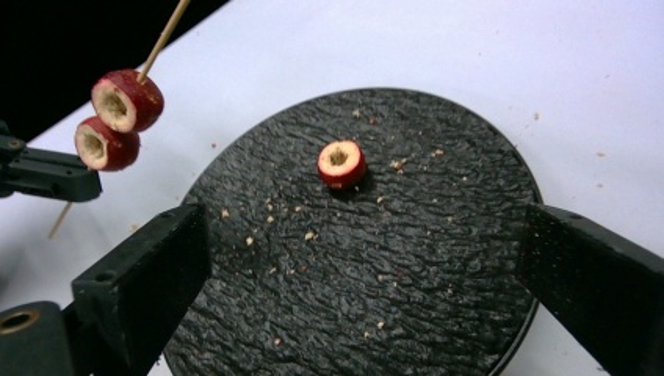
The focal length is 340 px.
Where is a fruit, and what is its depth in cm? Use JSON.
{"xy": [127, 99], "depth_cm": 16.1}
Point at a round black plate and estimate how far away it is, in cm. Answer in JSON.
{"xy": [362, 285], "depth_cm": 16.9}
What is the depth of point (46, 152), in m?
0.21
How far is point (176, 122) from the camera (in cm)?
34.2
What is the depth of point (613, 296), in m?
0.07
